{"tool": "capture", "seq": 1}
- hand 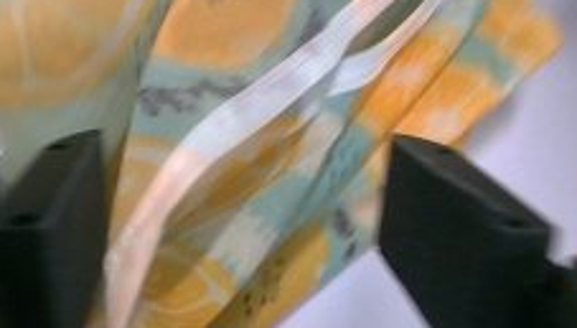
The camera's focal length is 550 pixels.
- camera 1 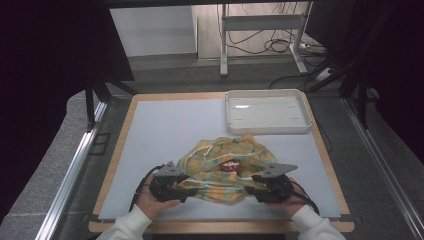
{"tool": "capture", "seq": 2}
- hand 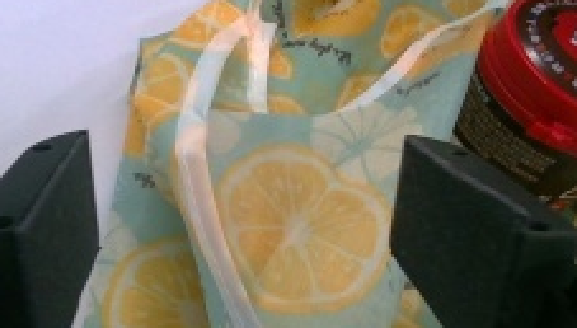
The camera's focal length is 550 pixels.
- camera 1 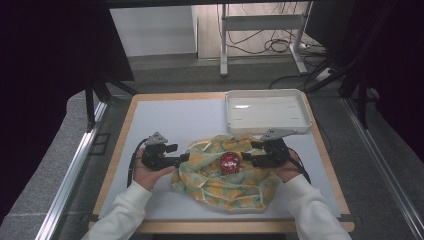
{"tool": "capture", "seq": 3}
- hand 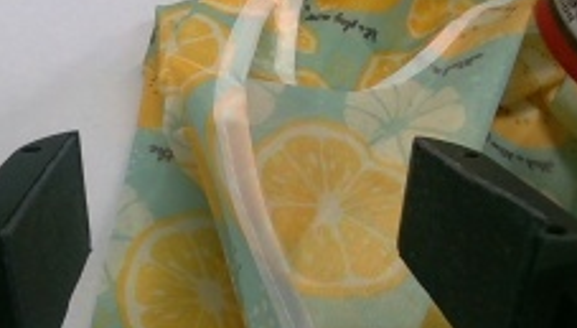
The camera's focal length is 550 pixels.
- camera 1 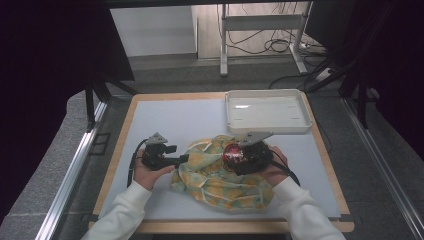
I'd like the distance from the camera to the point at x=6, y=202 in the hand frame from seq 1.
around 7.5 centimeters
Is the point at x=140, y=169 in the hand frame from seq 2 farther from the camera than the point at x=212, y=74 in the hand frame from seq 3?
yes
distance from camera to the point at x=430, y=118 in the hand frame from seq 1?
around 15.8 centimeters
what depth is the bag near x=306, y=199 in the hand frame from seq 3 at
around 14.7 centimeters
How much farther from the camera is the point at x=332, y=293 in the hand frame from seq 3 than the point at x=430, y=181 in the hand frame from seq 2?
3.6 centimeters
